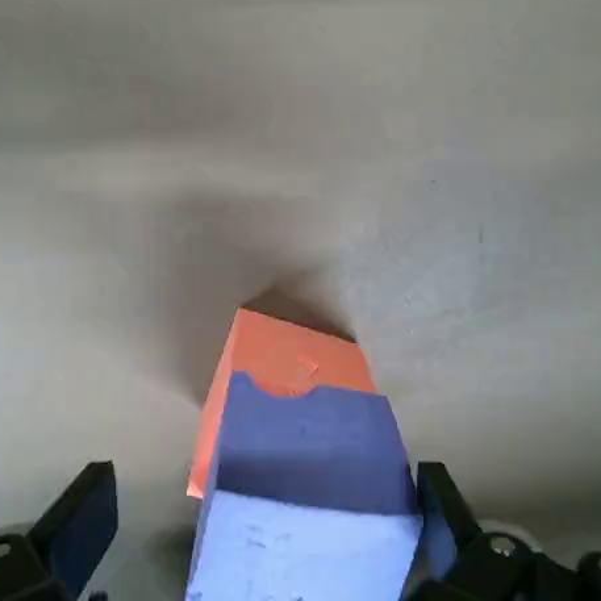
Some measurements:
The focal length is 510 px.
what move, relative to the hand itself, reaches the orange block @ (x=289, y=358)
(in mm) 5 to the right, 21 up, 49 forward
